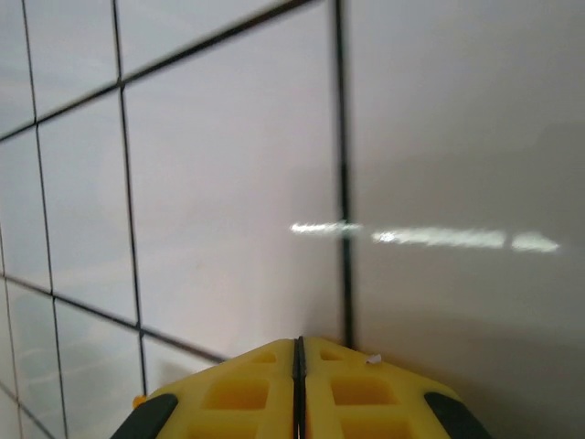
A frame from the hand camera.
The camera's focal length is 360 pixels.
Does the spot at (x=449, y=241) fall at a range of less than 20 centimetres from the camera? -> yep
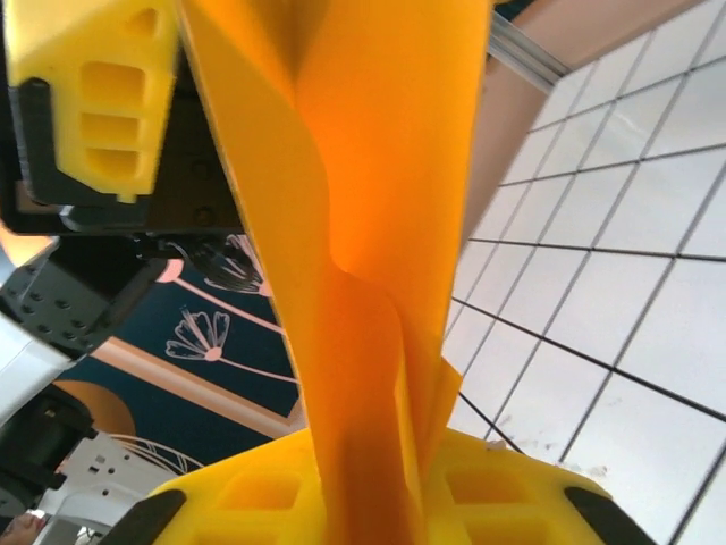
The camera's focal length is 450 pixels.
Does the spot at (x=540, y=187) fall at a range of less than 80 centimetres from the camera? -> yep
